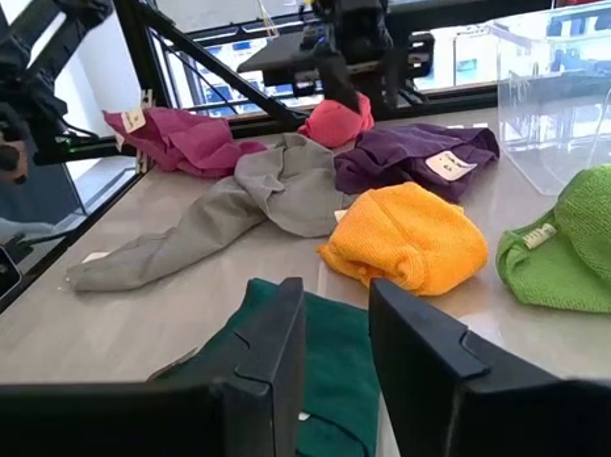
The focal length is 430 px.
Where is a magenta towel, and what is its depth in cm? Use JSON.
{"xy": [183, 139], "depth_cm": 63.5}
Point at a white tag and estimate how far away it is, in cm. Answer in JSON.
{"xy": [448, 167], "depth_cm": 44.6}
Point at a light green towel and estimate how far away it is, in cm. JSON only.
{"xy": [560, 275], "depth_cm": 28.9}
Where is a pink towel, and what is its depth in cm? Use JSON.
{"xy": [335, 124], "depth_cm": 64.0}
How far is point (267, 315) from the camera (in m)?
0.081
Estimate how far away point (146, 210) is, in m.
0.566
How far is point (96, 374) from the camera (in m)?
0.312
